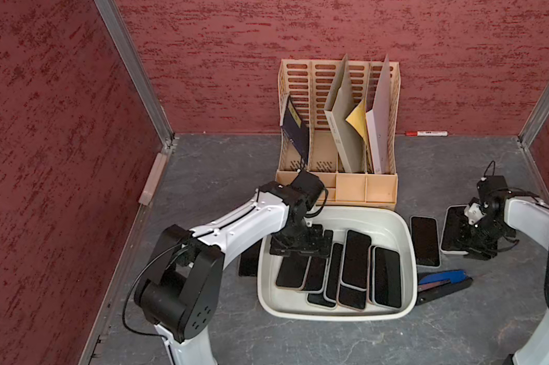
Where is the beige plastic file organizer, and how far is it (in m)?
(340, 185), 1.043 m
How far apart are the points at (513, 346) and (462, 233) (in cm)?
26.7
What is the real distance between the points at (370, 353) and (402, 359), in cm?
6.9
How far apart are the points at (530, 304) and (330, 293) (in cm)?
47.4
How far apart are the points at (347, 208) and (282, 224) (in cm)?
35.1
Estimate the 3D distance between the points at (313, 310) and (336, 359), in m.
0.119
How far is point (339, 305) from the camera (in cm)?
86.2
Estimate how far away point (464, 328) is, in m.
0.857
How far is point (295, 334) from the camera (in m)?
0.844
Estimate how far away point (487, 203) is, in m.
0.752
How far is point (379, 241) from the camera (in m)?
0.989
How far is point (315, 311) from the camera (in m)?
0.888
